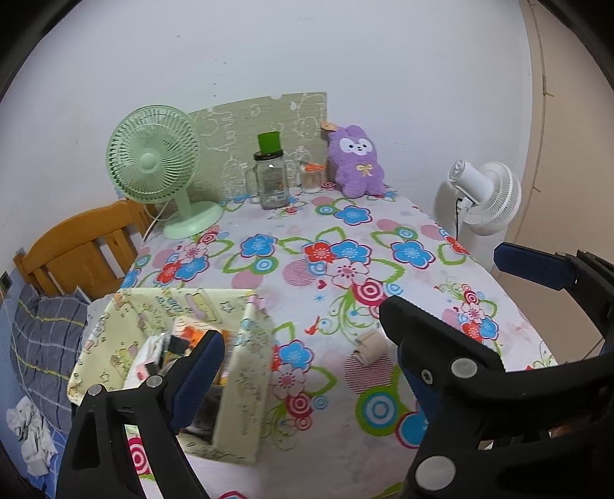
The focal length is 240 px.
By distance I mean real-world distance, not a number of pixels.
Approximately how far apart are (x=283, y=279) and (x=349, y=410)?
225mm

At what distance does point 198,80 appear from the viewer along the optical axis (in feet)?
1.406

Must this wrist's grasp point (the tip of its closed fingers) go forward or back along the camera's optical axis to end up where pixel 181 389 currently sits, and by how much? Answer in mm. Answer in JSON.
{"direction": "back", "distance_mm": 61}

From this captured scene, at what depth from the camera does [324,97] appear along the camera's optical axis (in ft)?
1.774

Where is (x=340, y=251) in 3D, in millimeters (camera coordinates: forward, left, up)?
(419, -57, 30)

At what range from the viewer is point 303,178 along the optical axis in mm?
614

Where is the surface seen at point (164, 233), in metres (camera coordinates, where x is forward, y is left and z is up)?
(0.531, 0.379, 0.091)

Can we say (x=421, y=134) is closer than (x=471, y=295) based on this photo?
No

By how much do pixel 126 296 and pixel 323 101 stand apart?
2.161 ft

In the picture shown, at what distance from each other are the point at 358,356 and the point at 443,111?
33.58 inches

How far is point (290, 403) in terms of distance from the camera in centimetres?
22.3

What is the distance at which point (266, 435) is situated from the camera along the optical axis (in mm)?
195

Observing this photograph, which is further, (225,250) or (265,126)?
(265,126)

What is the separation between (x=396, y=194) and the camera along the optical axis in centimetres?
60.9

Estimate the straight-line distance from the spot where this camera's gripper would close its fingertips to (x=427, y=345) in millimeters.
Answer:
77

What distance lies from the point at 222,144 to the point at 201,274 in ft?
1.308

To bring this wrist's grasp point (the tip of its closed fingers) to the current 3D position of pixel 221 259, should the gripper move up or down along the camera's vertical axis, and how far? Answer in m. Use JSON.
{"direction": "up", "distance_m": 0.052}

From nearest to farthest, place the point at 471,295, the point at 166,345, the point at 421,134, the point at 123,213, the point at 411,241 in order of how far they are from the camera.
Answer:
the point at 166,345 → the point at 471,295 → the point at 411,241 → the point at 123,213 → the point at 421,134

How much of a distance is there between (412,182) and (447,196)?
0.690ft

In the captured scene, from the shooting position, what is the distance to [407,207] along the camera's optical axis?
0.540 meters

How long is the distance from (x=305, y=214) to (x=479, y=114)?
2.799 ft

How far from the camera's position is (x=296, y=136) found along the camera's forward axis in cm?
60.1

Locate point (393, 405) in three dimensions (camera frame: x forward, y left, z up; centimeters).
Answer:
(20.9, -8.9, -14.5)

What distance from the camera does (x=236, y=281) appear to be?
38.0 centimetres

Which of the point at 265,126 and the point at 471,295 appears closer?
the point at 471,295

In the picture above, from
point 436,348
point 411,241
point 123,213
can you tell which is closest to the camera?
point 436,348

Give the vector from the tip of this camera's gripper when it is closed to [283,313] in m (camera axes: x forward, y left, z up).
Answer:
(0.191, 0.035, -0.028)
